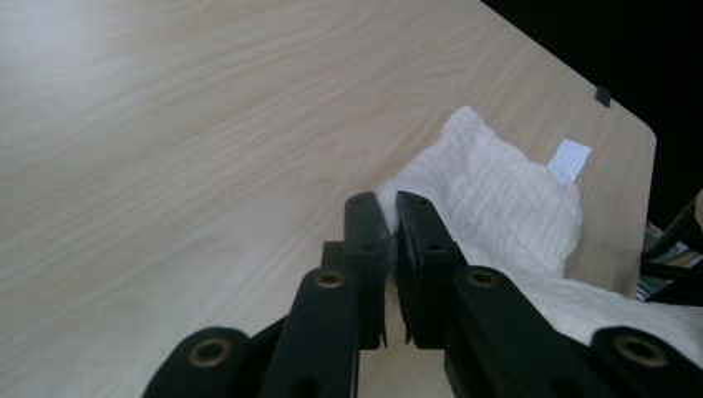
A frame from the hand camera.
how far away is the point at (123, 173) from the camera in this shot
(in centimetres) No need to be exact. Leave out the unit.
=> 20
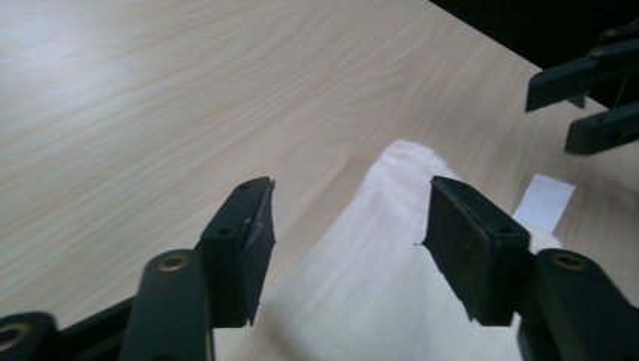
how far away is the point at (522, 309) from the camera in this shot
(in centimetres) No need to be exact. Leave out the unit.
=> 7
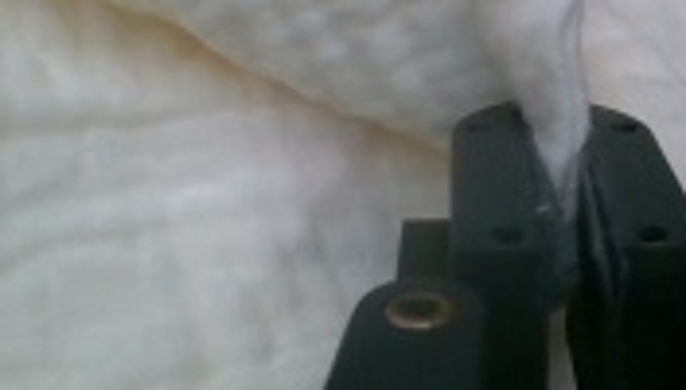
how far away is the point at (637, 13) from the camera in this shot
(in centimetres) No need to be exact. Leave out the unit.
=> 14
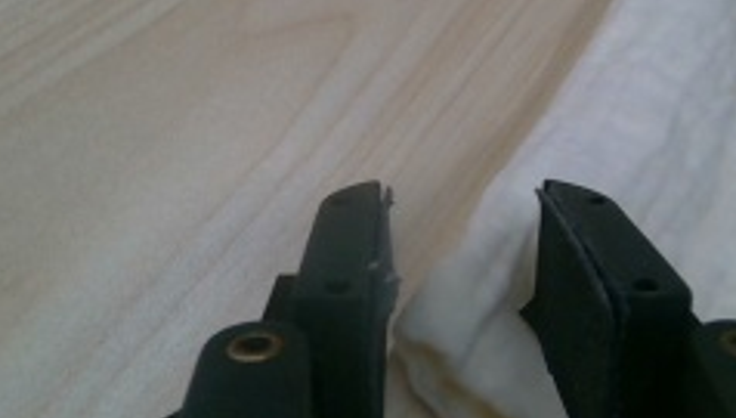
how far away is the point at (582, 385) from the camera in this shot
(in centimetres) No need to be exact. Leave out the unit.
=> 8
